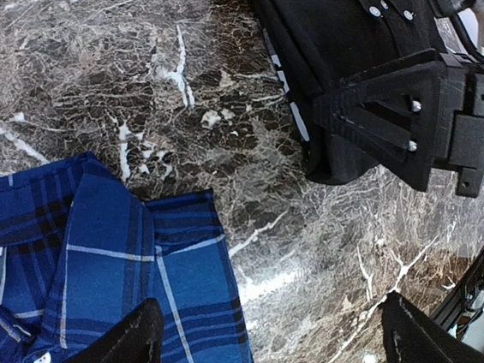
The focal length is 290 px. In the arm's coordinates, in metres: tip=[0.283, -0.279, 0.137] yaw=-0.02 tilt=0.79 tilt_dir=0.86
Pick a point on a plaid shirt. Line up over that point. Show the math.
Plaid shirt: at (92, 251)
Going straight down, the gripper lands at: (196, 269)
Offset right in the picture: about -0.060 m
Offset up in the picture: about 0.013 m
Picture right, in the arm's axes = (cos(yaw), sin(yaw)) = (cos(-0.02), sin(-0.02)) = (1.000, -0.020)
Picture up, in the arm's axes = (-sin(yaw), cos(yaw)) = (0.020, 1.000)
Move = offset right * picture right + offset up * picture up = -0.060 * (1.000, -0.020) + 0.013 * (0.020, 1.000) = (-0.060, 0.014) m
New position = tip + move = (0.283, -0.279) + (-0.060, 0.014) = (0.223, -0.265) m
Length of the move = sqrt((-0.060)^2 + 0.014^2) = 0.062 m
Lined up to begin with (within 0.02 m)? 0.062 >= 0.02, so no
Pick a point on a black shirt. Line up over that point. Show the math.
Black shirt: at (336, 22)
Going straight down, the gripper lands at: (196, 269)
Offset right in the picture: about 0.105 m
Offset up in the picture: about 0.186 m
Picture right, in the arm's axes = (cos(yaw), sin(yaw)) = (cos(-0.02), sin(-0.02)) = (1.000, -0.020)
Picture up, in the arm's axes = (-sin(yaw), cos(yaw)) = (0.020, 1.000)
Move = offset right * picture right + offset up * picture up = 0.105 * (1.000, -0.020) + 0.186 * (0.020, 1.000) = (0.109, 0.184) m
New position = tip + move = (0.283, -0.279) + (0.109, 0.184) = (0.392, -0.095) m
Length of the move = sqrt(0.109^2 + 0.184^2) = 0.214 m
Lined up to begin with (within 0.02 m)? 0.214 >= 0.02, so no
